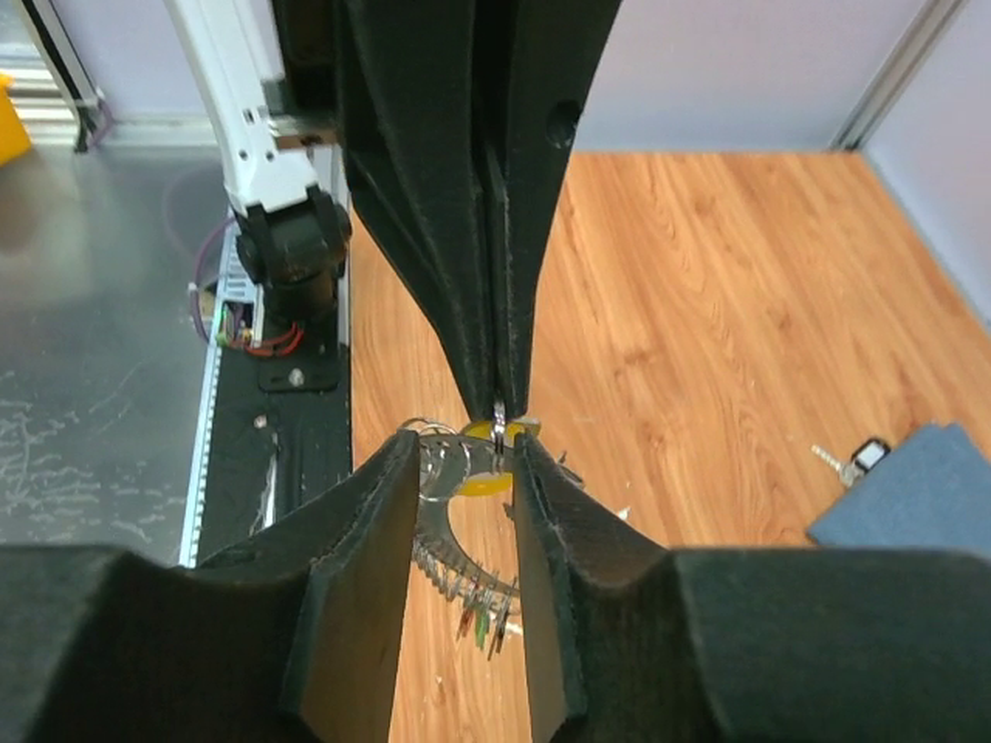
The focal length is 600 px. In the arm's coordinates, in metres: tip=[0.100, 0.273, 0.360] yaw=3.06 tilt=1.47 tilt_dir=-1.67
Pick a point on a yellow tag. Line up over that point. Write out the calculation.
Yellow tag: at (483, 486)
Going straight down, the gripper lands at: (456, 487)
Offset right in the image ≈ 0.008 m
Offset up in the image ≈ 0.002 m
Image right, in the arm's axes = (cos(yaw), sin(yaw)) = (cos(3.06), sin(3.06)) = (-0.997, 0.082)
Image up, in the arm's axes = (-sin(yaw), cos(yaw)) = (-0.082, -0.997)
Move = offset right × image right + offset up × image up = 0.008 × (-0.997, 0.082) + 0.002 × (-0.082, -0.997) = (-0.008, -0.001) m
Target = tip + move = (0.100, 0.273) + (-0.008, -0.001) = (0.092, 0.272) m
Length of the move = √((-0.008)² + (-0.001)²) = 0.008 m
Lined up before moving (within 0.02 m)? 0.008 < 0.02, so yes
